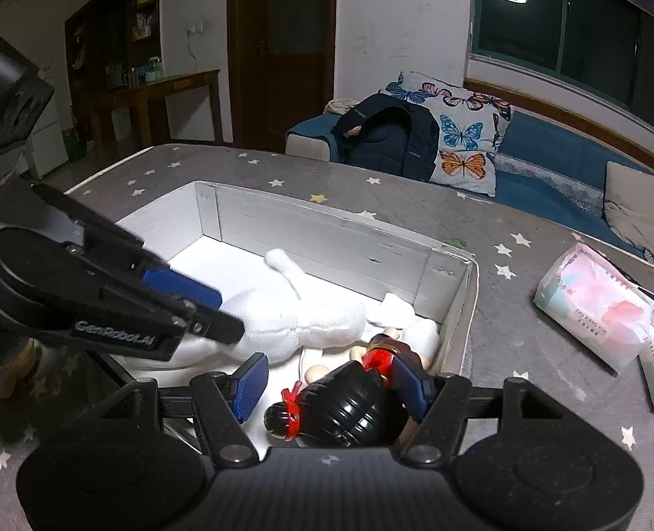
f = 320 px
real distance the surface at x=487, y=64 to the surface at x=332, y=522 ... 2428 mm
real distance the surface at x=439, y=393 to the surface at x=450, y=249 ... 155 mm
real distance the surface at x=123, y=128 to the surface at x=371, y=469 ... 4482 mm
